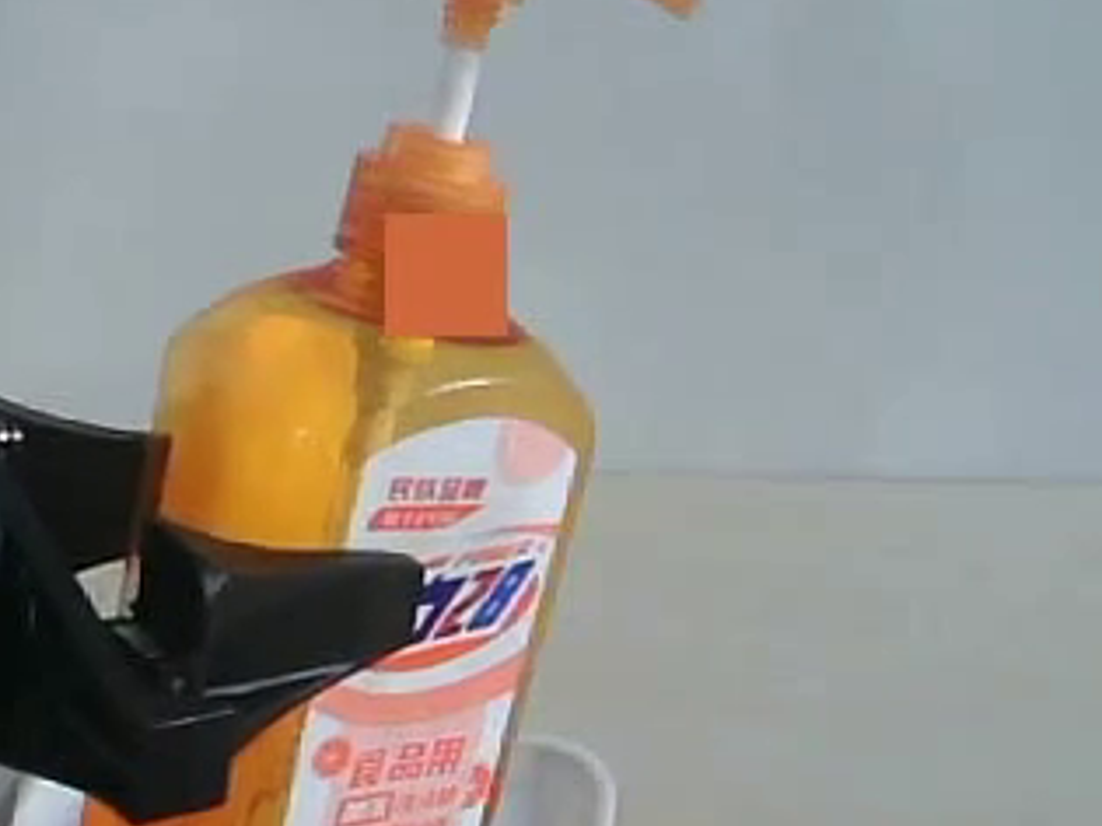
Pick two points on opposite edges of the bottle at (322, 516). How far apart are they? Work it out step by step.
Actual size ≈ 8.7 cm
Opposite edges: (165, 481), (558, 571)
Apparent size = √((558 - 165)² + (571 - 481)²) = 403 px
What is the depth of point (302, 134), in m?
0.695
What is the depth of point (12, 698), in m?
0.324
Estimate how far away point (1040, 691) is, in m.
0.602
